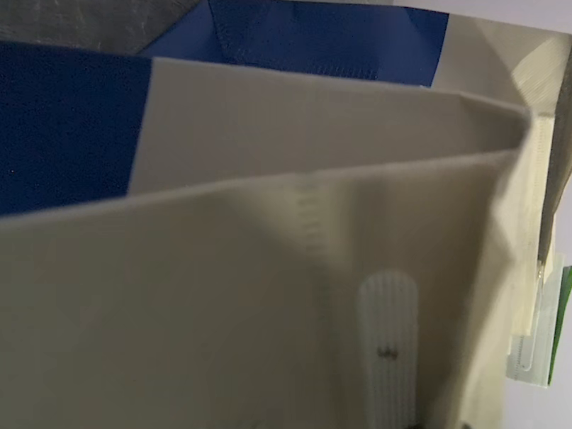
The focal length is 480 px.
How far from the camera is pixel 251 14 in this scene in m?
0.348

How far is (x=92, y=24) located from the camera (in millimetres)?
316

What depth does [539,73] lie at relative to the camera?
0.781ft

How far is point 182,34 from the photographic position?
35.0 centimetres

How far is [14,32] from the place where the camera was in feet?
0.932

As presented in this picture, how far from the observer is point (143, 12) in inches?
13.43

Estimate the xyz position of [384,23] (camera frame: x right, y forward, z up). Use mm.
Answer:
(62, 292, 113)

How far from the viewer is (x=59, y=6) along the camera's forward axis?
0.299 meters

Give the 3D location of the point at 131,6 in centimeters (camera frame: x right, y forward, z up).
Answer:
(-9.1, 33.3, 12.3)

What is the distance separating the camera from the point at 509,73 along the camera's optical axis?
9.77 inches

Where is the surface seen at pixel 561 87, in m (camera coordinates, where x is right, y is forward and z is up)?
(0.151, 0.233, 0.066)

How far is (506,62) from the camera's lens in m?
0.249
